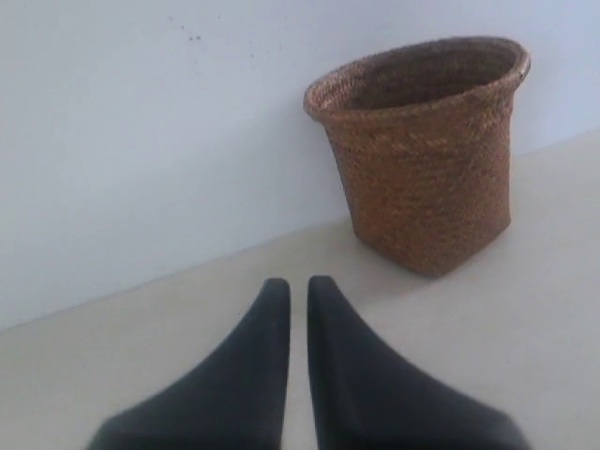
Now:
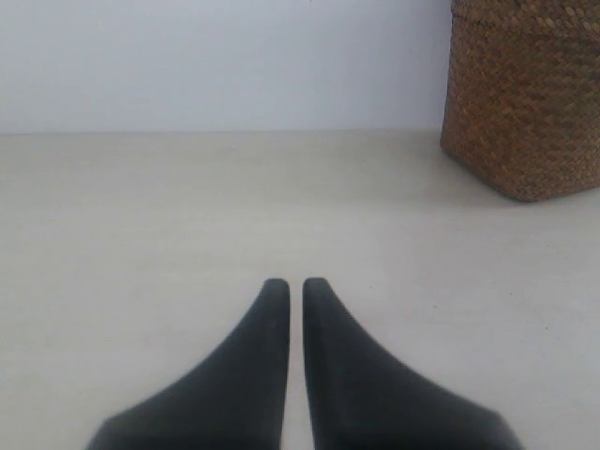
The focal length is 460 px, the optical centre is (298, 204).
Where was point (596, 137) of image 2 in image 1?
[471, 214]
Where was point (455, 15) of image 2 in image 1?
[330, 141]
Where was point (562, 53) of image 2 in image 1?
[419, 165]
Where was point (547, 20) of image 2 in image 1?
[399, 144]
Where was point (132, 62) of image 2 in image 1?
[56, 243]
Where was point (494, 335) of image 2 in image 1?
hidden
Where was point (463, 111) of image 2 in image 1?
[362, 213]
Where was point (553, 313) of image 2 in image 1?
[480, 390]
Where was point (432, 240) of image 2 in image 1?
hidden
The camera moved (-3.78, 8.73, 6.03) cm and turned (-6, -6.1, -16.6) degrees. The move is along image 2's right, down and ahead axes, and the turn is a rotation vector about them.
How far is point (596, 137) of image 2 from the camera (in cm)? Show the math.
In image 1: (471, 214)
Lens distortion: small
With the camera's turn undone = (471, 214) rotated by (6, 6.1, 16.6) degrees = (525, 224)
Shift in y = 224 - 137 = 87 px
Pixels from centre = 224 - 204 = 20 px
Depth = (focal length · move down - pixels from centre · move ahead) / shift = (460 · 8.73 - 20 · 6.03) / 87 = (4015.8 - 120.6) / 87 = 3895.2 / 87 = 44.8 cm
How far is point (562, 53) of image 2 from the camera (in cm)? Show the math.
In image 1: (419, 165)
Lens distortion: small
With the camera's turn undone = (419, 165) rotated by (6, 6.1, 16.6) degrees = (488, 160)
Shift in y = 160 - 53 = 107 px
Pixels from centre = 160 - 204 = -44 px
Depth = (focal length · move down - pixels from centre · move ahead) / shift = (460 · 8.73 - (-44) · 6.03) / 107 = (4015.8 - (-265.32)) / 107 = 4281.12 / 107 = 40.0 cm
